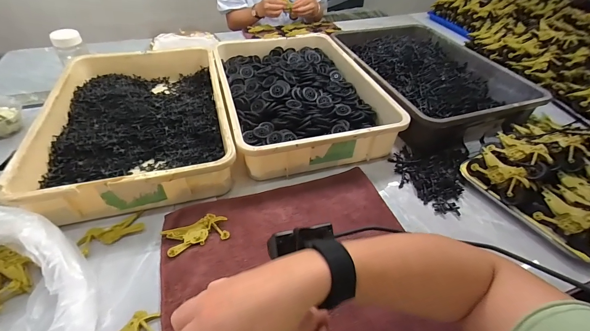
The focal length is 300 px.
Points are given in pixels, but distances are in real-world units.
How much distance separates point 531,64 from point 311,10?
74.7cm

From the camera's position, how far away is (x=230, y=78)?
2.591 feet

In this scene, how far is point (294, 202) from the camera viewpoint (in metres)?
0.577

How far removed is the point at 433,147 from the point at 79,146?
0.728 meters

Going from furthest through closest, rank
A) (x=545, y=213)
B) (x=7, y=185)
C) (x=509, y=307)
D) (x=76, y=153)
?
(x=76, y=153), (x=545, y=213), (x=7, y=185), (x=509, y=307)

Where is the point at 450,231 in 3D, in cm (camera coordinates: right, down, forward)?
(28.5, 12.2, 54.4)

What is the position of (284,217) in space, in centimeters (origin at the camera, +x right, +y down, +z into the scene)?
(-1.9, 9.4, 53.2)

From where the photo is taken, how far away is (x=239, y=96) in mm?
699

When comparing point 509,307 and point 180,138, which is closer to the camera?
point 509,307

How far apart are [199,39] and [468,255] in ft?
3.651

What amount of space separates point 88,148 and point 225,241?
0.341m

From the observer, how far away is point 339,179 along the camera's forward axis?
61.1 centimetres

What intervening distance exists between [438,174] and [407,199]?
89 mm

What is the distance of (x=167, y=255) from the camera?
471mm

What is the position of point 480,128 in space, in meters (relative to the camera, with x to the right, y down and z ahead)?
(0.426, -0.084, 0.680)

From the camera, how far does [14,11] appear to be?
6.076 ft

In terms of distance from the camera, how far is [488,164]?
1.892ft

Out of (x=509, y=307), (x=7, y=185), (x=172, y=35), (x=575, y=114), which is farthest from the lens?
(x=172, y=35)

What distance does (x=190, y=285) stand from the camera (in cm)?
43.6

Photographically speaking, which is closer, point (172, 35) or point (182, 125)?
point (182, 125)

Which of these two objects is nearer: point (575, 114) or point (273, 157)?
point (273, 157)

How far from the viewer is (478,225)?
0.546 meters

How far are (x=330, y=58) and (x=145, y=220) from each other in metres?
0.670
